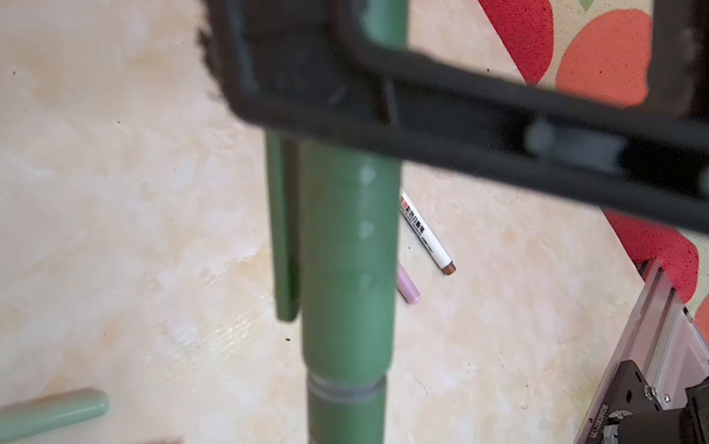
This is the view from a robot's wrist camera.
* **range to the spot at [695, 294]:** 0.624m
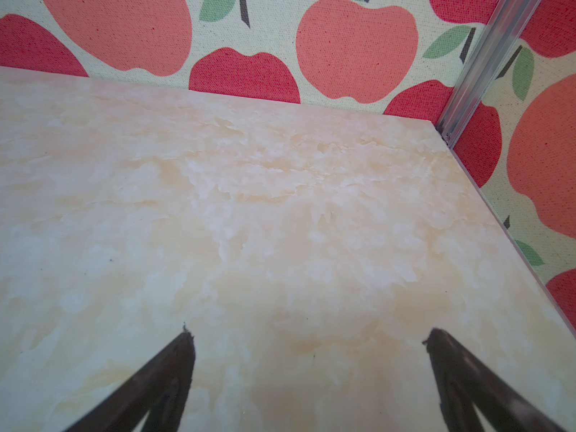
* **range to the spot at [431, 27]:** 0.325m
